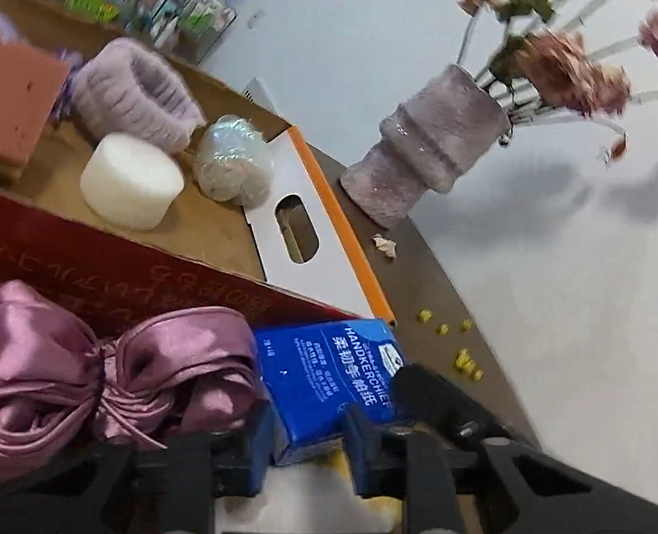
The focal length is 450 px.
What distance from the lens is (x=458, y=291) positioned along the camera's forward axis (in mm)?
733

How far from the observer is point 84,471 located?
74 millimetres

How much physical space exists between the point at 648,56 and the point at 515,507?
2.778ft

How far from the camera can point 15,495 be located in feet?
0.184

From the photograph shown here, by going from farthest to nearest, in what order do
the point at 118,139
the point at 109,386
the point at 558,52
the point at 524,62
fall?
the point at 524,62, the point at 558,52, the point at 118,139, the point at 109,386

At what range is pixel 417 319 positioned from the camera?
49.6 centimetres

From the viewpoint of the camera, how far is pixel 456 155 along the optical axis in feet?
1.825

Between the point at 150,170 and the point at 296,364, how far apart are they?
0.152 m

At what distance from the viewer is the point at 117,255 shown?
0.141m

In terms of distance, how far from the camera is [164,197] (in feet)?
0.811

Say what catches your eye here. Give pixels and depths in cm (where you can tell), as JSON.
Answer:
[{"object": "red cardboard box", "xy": [31, 262], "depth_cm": 12.9}, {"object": "blue handkerchief tissue pack", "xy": [331, 376], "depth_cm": 17.5}, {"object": "lilac fuzzy band", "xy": [133, 94]}, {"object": "white sponge disc", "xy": [131, 188], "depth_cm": 23.0}, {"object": "pink satin bow", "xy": [97, 370], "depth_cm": 13.6}]

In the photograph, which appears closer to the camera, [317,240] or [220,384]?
[220,384]

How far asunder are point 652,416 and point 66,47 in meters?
0.754

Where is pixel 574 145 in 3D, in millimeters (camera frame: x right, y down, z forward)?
(408, -209, 649)

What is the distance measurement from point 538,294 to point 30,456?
2.212ft

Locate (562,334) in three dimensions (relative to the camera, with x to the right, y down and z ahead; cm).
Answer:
(34.7, 9.4, 59.6)

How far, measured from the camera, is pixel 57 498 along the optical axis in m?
0.058

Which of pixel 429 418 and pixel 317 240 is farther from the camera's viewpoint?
pixel 317 240
